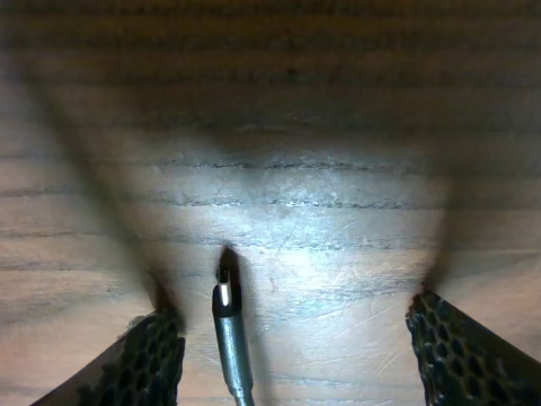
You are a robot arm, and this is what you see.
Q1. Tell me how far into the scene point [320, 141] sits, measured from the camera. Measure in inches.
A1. approx. 2.4 in

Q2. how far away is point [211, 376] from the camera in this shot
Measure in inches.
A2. approx. 4.7 in

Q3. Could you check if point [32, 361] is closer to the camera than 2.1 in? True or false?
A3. false

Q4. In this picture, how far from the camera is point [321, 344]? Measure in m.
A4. approx. 0.106 m

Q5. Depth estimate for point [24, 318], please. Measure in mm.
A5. approx. 97 mm

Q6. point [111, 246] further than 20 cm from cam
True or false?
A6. false

